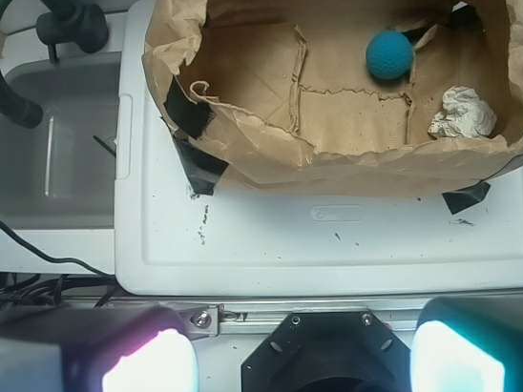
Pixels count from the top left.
Prompt: How wide is the blue ball where the fingers would close on it, in centimeters? Roughly is fine. Reply in plain English.
Response: roughly 4 centimeters

Prompt: What's the distance from my viewpoint to the blue ball, in centimeters? Roughly is fine. Reply in plain English.
Response: Around 26 centimeters.

